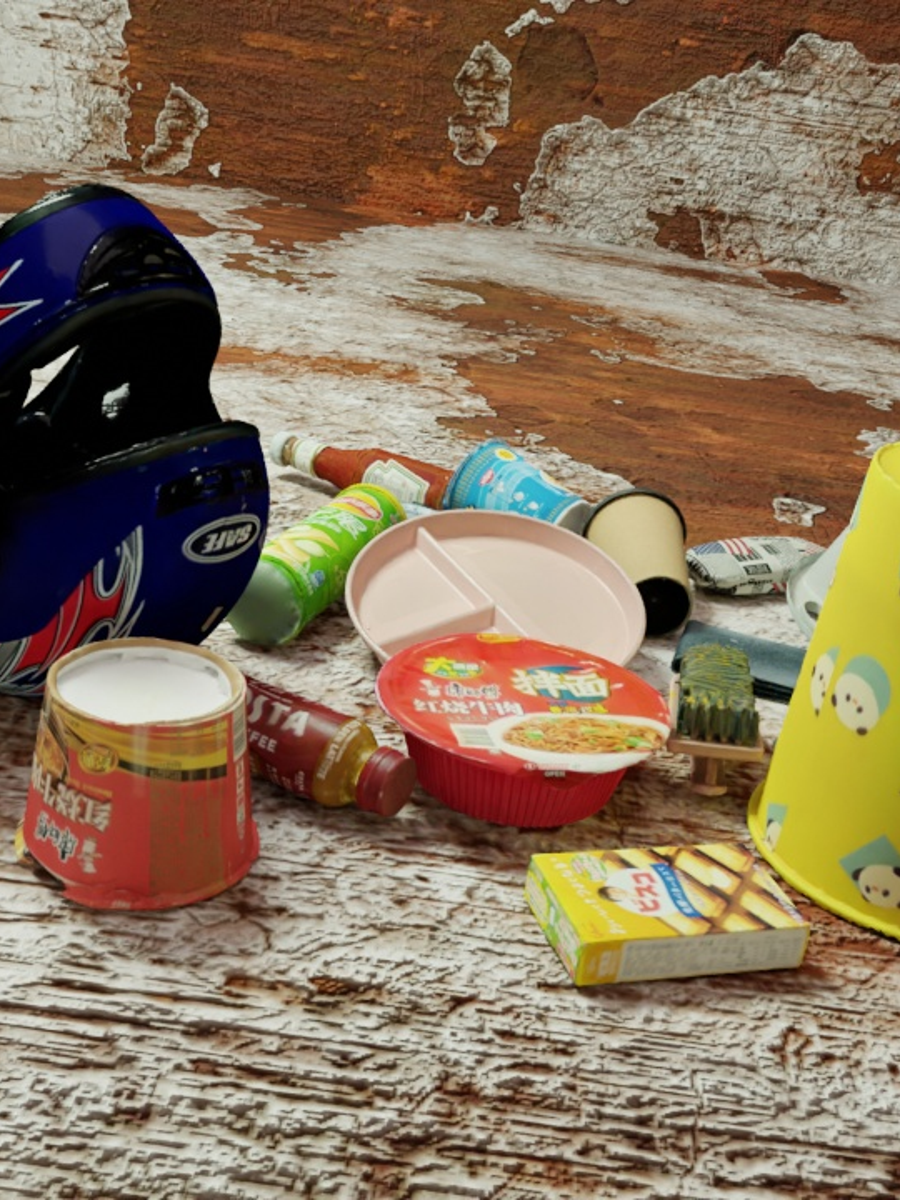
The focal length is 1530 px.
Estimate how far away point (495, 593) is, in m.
1.154
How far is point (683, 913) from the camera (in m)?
0.848
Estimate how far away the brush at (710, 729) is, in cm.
106.1
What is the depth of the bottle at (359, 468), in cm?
145.1
